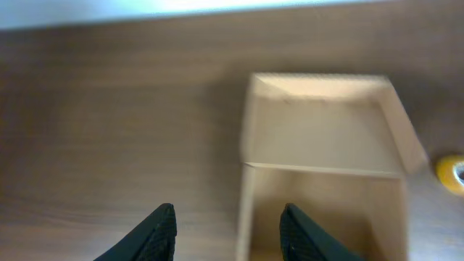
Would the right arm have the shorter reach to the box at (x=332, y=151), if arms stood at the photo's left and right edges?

yes

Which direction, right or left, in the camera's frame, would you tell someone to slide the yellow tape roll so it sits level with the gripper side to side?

left

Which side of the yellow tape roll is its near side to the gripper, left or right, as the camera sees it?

left

